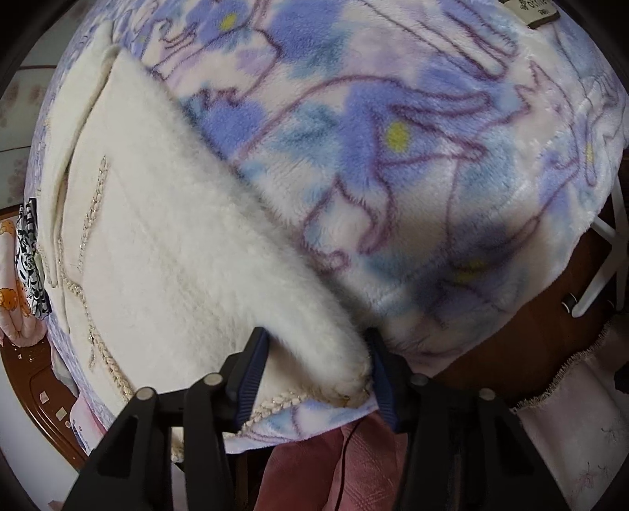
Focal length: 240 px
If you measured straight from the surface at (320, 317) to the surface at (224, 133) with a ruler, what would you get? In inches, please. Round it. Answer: 4 in
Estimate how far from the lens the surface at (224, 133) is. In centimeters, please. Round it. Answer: 10 cm
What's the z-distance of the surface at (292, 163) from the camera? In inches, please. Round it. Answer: 4 in
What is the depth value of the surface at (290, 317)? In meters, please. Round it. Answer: 0.11 m
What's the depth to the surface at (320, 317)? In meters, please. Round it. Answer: 0.10 m
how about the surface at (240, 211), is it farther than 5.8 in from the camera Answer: No
